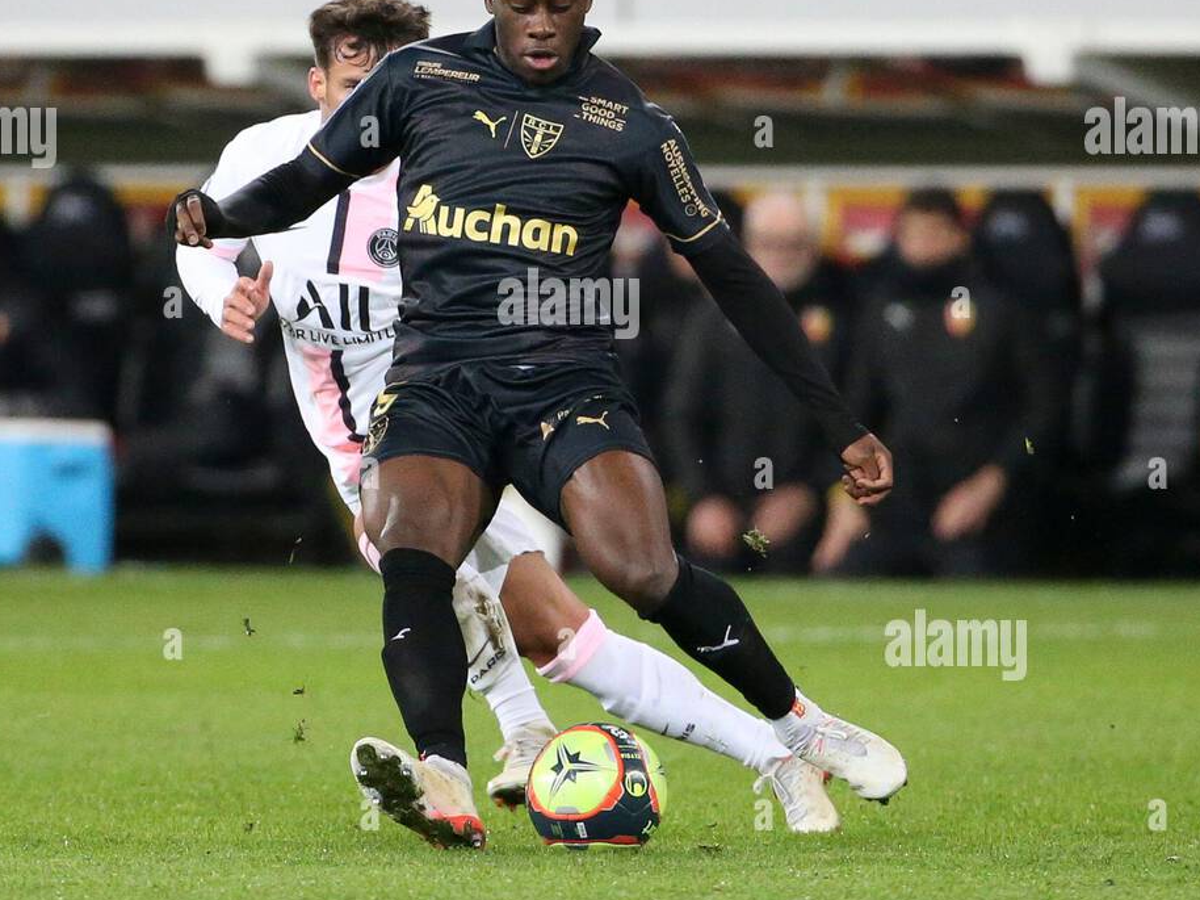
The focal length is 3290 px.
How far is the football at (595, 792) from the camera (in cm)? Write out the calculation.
Edges: (525, 786), (665, 785)
Actual size ≈ 31.5 cm
Size in pixels = √((665 − 525)² + (786 − 785)²) = 140 px
Distance = focal length × actual size ÷ size in pixels = 3290 × 31.5 ÷ 140 = 740.2 cm
